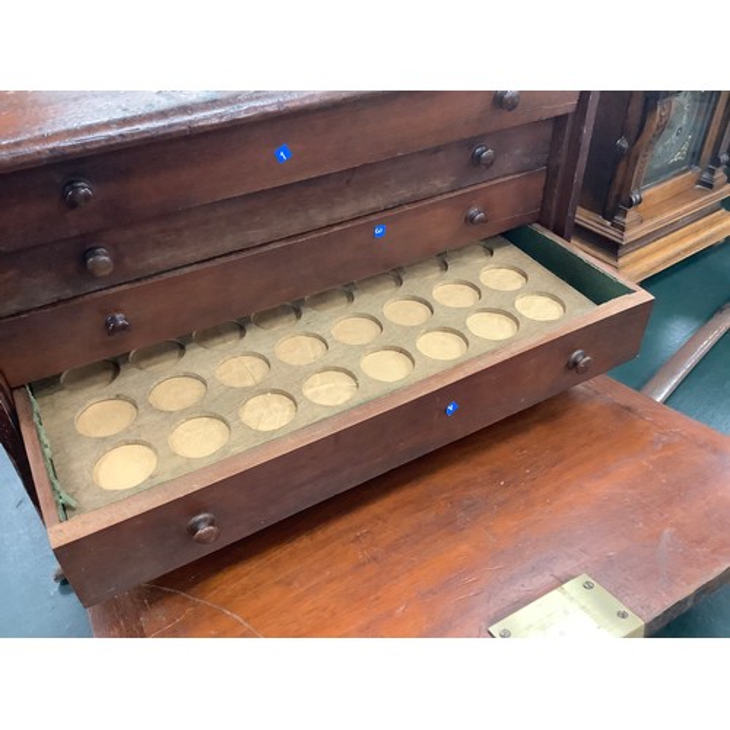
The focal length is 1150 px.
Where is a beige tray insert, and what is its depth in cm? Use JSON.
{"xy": [286, 368], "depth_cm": 83.7}
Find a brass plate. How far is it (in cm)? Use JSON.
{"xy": [573, 615], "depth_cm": 78.2}
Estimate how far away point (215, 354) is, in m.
0.85
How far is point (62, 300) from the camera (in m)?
0.77
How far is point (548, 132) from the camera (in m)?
0.93
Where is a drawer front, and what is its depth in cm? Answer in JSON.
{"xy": [326, 454], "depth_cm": 77.5}
